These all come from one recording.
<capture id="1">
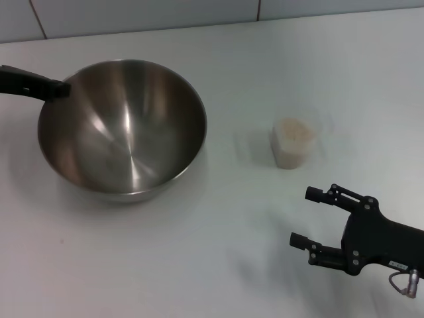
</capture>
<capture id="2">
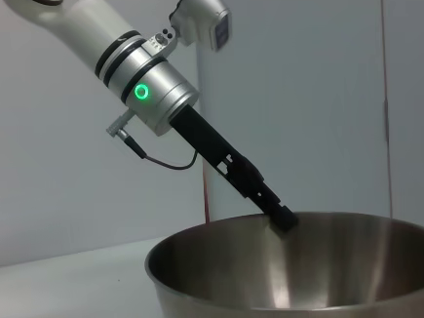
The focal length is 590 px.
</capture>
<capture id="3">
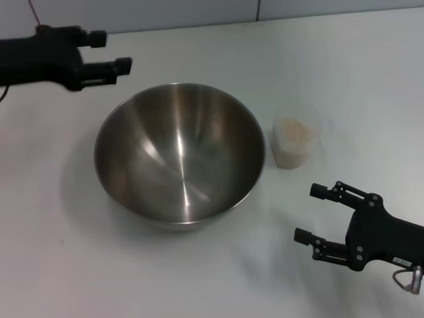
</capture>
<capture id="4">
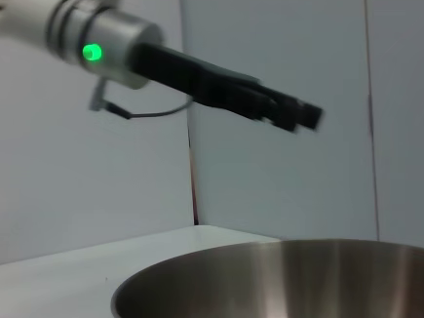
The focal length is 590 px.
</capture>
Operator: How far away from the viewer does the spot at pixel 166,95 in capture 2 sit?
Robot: Roughly 20.2 in.
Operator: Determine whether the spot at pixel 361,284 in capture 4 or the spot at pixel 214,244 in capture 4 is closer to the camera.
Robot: The spot at pixel 361,284 in capture 4.
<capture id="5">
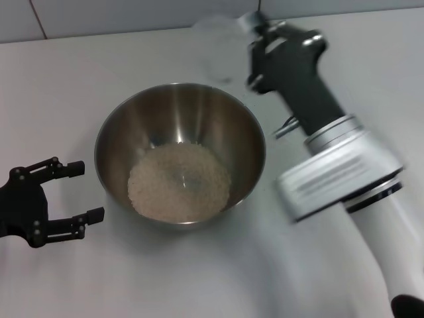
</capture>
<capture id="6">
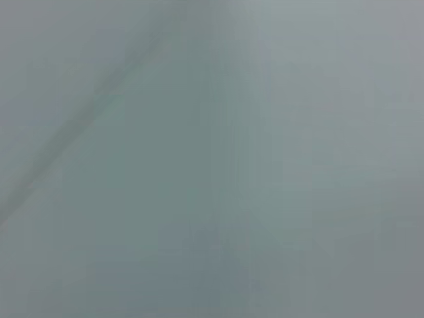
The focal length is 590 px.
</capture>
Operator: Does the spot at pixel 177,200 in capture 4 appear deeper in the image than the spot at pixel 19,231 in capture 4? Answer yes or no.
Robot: Yes.
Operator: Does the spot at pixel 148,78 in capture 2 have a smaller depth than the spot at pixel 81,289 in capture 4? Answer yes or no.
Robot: Yes.
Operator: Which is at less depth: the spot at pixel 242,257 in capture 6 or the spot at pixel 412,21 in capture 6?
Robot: The spot at pixel 242,257 in capture 6.
